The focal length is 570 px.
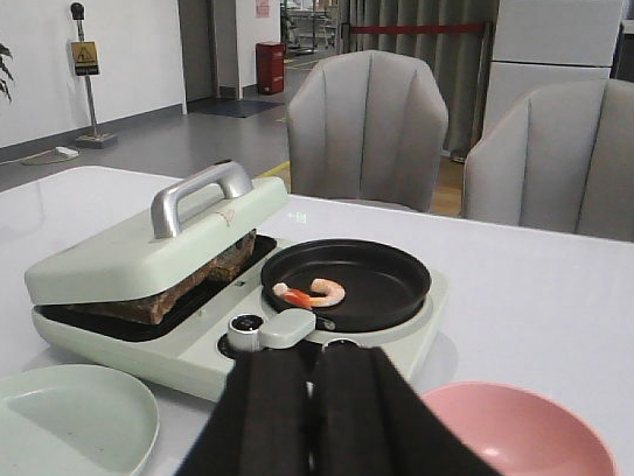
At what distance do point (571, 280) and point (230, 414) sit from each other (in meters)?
0.715

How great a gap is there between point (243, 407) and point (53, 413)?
45.2 centimetres

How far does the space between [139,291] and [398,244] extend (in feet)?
1.468

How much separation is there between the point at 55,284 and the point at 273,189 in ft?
0.770

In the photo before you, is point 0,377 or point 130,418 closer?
point 130,418

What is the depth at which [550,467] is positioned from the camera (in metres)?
0.403

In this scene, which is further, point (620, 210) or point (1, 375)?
point (620, 210)

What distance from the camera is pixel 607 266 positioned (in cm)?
76.6

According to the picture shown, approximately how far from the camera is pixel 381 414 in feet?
0.297

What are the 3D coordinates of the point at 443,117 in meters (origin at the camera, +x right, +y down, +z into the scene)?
(0.362, -0.347, 1.669)

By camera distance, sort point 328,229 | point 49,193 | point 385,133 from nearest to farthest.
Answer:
point 328,229
point 49,193
point 385,133

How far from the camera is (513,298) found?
2.235 ft

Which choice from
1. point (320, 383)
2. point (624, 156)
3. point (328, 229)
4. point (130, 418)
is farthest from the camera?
point (624, 156)

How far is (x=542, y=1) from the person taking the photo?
112.53 inches

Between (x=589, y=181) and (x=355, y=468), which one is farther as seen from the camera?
(x=589, y=181)

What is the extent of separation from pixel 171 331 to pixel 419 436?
1.440 ft

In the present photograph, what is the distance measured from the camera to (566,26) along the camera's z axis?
9.320 ft

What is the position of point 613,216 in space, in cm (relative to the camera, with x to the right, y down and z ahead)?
(61.2, -4.5, 122.1)

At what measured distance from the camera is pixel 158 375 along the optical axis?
0.474 metres

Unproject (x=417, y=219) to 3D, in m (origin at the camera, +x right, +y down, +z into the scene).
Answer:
(0.157, -0.028, 0.909)

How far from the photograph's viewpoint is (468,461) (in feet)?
0.250

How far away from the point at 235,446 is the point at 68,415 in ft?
1.484

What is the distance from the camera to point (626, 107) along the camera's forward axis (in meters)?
1.209
